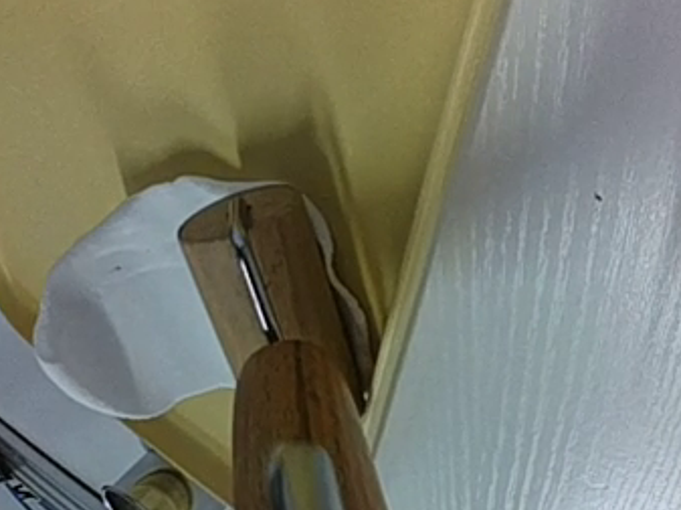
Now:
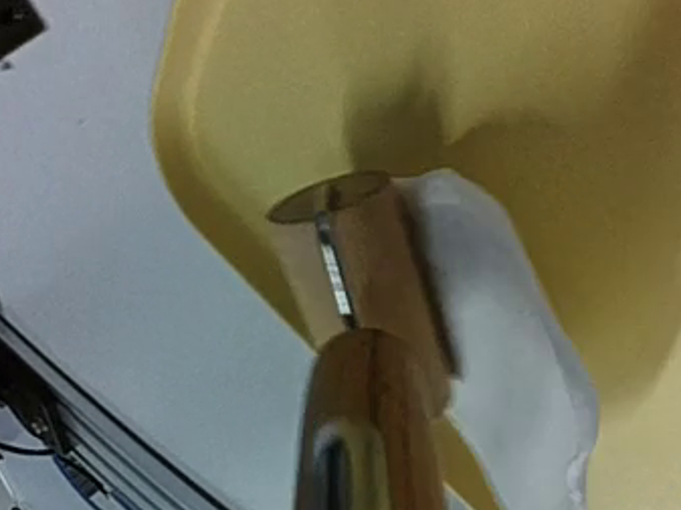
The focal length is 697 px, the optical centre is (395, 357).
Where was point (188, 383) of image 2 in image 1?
[37, 398]
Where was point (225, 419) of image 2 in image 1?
[62, 421]
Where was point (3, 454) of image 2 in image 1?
out of view
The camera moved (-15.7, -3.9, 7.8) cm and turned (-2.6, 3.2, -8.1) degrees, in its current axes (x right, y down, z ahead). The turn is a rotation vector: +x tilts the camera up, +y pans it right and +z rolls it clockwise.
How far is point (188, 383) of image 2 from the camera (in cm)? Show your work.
Match in image 1: (37, 398)
Lens distortion: too large to triangulate
Depth ≈ 32.0 cm
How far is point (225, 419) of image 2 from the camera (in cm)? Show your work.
Match in image 1: (62, 421)
Lens distortion: too large to triangulate
Depth ≈ 31.8 cm
